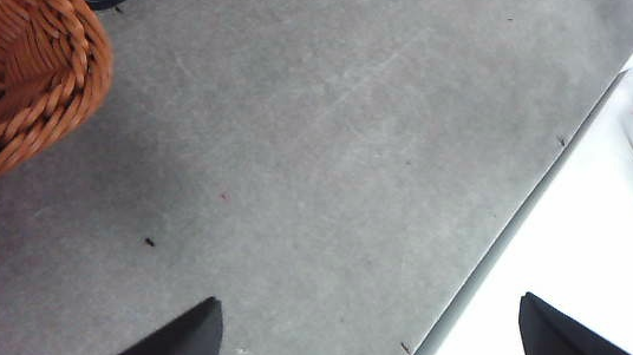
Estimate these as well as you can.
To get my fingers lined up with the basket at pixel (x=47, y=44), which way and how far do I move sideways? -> Left by 5.2 inches
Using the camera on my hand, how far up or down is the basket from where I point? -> Up by 1.8 inches
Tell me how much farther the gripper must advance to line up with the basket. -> About 4.6 inches
